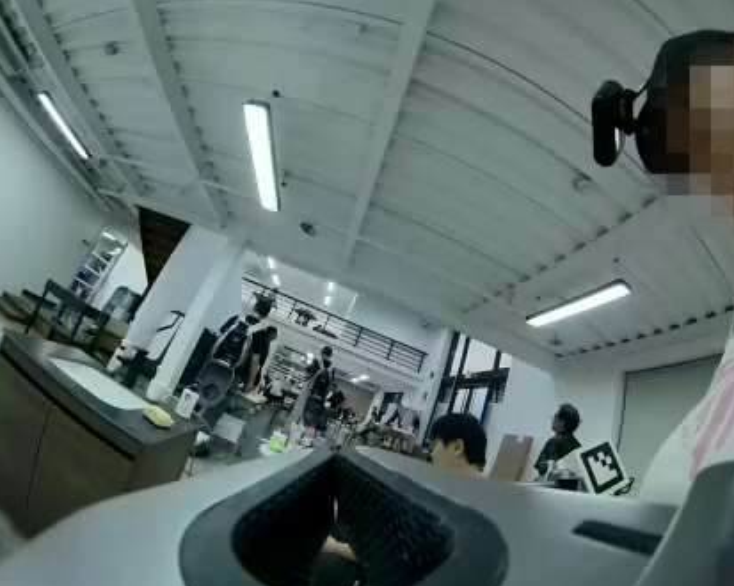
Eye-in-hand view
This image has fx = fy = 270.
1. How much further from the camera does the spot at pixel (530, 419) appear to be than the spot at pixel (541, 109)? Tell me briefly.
The gap is 2.49 meters.
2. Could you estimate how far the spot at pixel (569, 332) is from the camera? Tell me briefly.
I'd estimate 3.15 meters.
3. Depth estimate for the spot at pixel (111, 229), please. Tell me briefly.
Approximately 3.61 meters.
